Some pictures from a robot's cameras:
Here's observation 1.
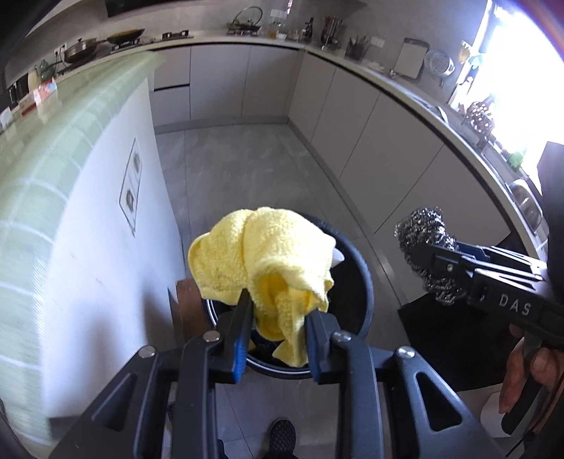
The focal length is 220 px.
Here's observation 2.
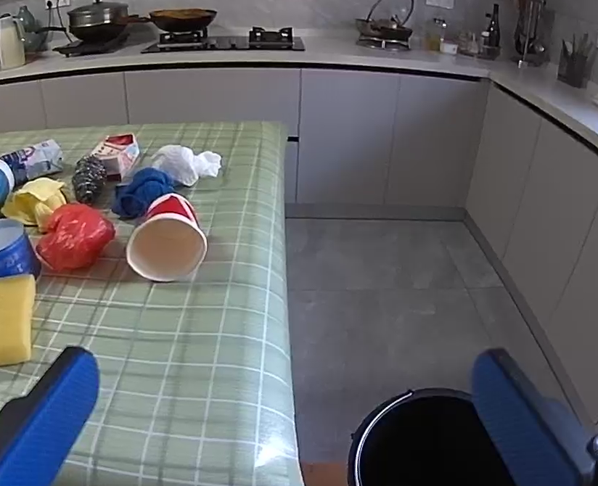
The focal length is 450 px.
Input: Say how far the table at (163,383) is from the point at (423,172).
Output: roughly 190.1 centimeters
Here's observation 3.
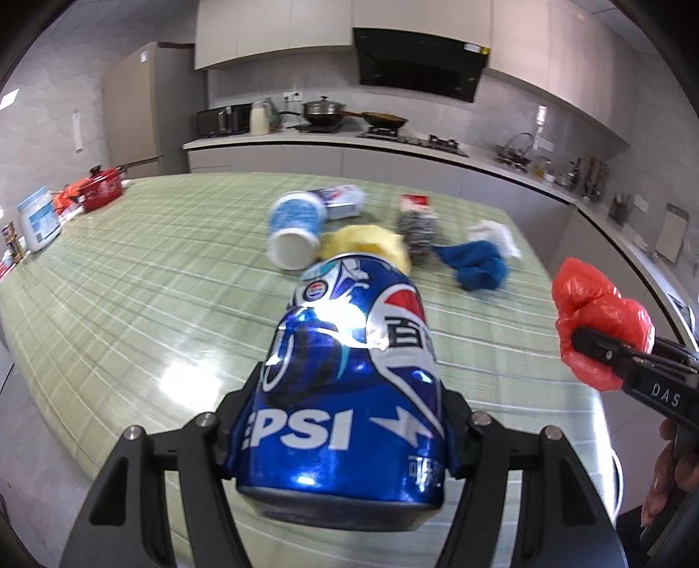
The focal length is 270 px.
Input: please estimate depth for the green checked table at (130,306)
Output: roughly 23.4 centimeters
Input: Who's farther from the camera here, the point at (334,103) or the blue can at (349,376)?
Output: the point at (334,103)
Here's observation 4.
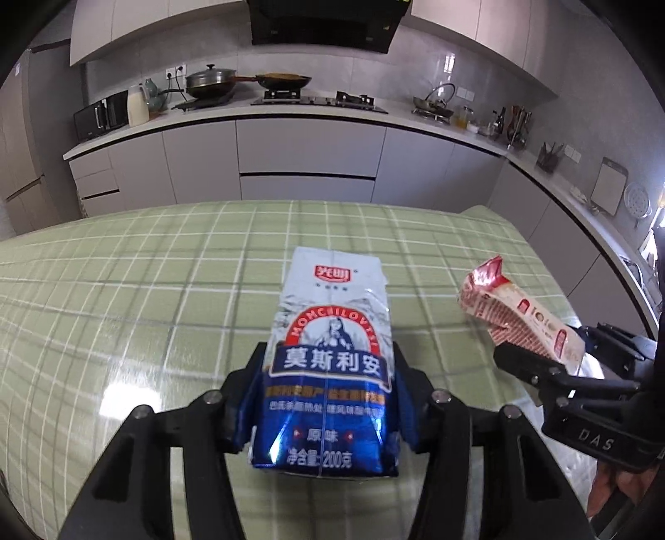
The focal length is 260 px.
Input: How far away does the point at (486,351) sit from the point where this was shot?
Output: roughly 17.3 centimeters
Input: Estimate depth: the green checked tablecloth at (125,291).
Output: roughly 17.7 centimeters
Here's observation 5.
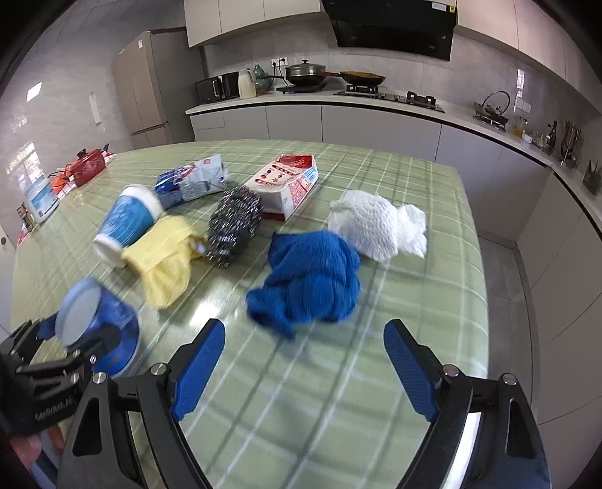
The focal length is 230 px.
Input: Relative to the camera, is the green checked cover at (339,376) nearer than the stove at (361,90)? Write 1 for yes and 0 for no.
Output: 1
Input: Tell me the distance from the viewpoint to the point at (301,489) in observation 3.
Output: roughly 5.4 centimeters
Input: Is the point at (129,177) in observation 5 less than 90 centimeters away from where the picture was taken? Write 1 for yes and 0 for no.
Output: 1
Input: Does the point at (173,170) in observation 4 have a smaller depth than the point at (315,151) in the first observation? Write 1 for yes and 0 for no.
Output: 1
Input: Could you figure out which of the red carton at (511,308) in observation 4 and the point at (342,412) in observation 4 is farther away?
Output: the red carton at (511,308) in observation 4
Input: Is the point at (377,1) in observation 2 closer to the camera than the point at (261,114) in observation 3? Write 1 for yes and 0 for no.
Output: 0
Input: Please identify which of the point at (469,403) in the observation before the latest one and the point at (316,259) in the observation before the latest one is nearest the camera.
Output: the point at (316,259) in the observation before the latest one
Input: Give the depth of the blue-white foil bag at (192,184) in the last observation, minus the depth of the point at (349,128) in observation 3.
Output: -146.9 centimeters
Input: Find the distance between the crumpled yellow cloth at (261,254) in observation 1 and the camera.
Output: roughly 10.0 centimeters
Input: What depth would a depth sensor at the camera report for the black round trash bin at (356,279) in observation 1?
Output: roughly 30.9 centimeters
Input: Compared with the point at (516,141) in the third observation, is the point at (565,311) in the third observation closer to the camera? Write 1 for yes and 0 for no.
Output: 1
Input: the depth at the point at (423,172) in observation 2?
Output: roughly 202.3 centimeters
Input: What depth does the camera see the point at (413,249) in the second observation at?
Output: roughly 198.0 centimeters
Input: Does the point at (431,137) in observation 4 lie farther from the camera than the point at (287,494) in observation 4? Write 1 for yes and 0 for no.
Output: 1
